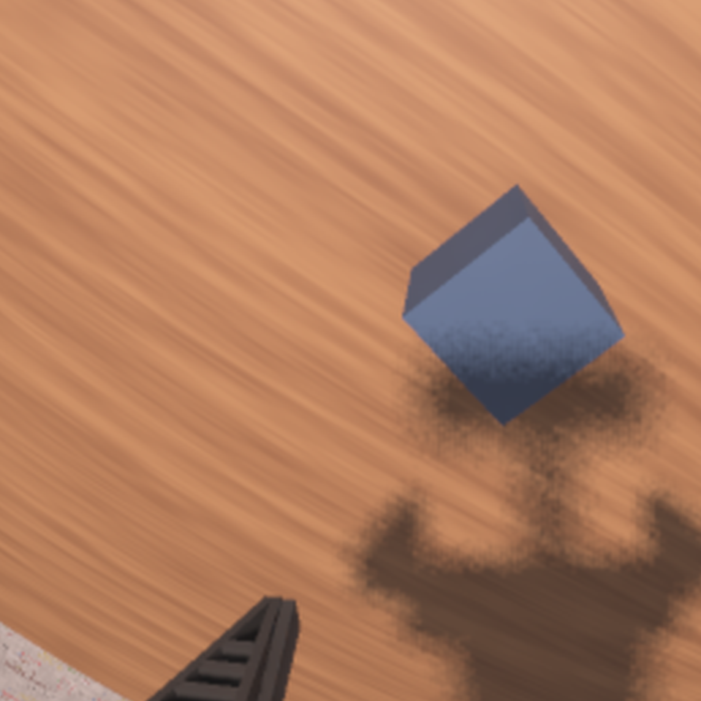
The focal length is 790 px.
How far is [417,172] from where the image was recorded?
254 millimetres

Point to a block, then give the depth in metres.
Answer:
[509, 308], 0.220 metres

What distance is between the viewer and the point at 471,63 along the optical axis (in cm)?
23.7

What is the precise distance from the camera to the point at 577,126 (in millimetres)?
240

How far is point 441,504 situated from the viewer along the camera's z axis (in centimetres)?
30.5

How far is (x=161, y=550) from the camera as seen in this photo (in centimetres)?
33.4

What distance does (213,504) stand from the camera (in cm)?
31.9

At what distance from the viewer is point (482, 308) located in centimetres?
22.1
